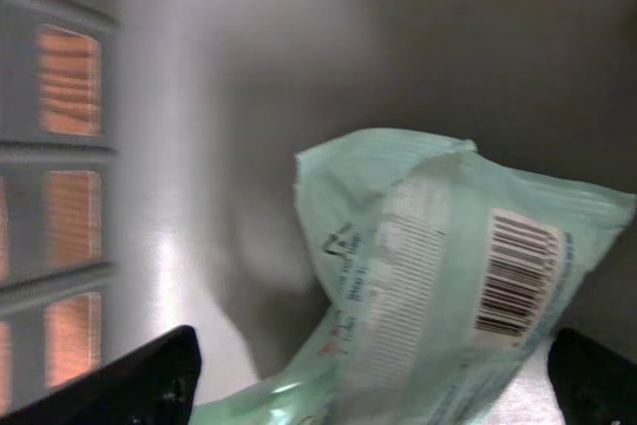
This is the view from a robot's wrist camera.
Input: What is the two-direction offset between the gripper axis and the teal packet seen at [458, 241]?
Output: Right by 1.8 centimeters, up by 3.3 centimeters.
